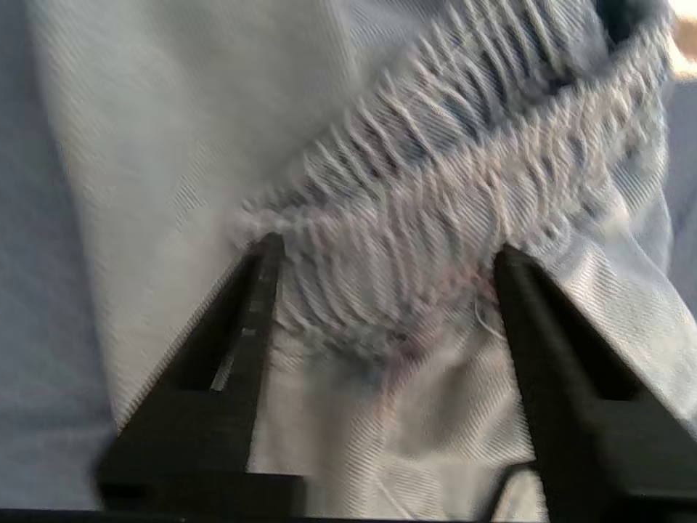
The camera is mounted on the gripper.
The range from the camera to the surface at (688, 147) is 26.0 centimetres.
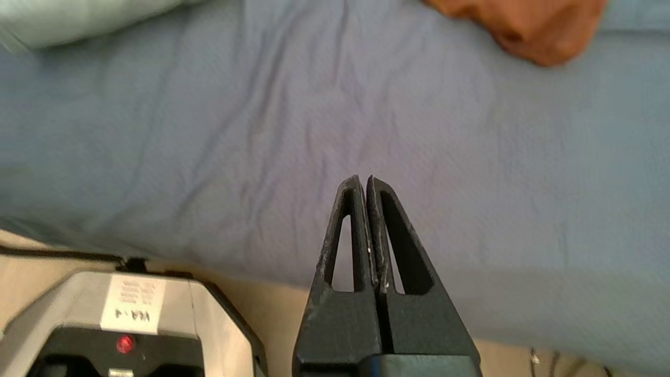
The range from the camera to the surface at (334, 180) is 30.0 centimetres.
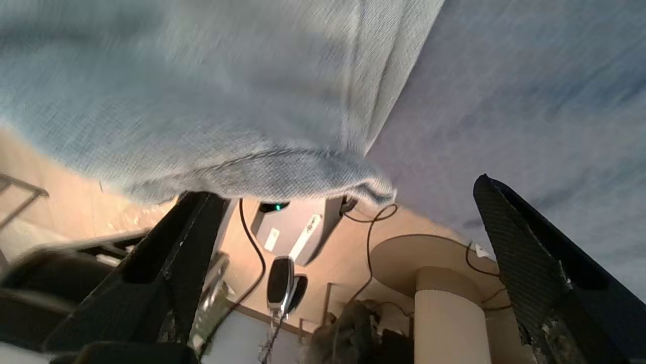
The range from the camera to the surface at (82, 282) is 32.2 centimetres.
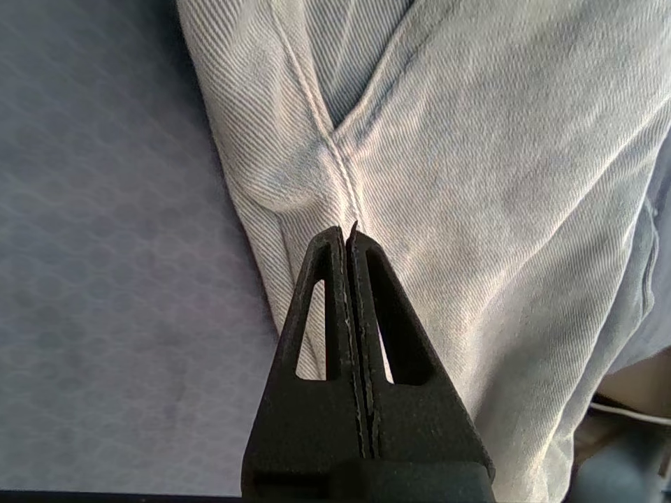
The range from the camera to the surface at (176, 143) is 12.9 centimetres.
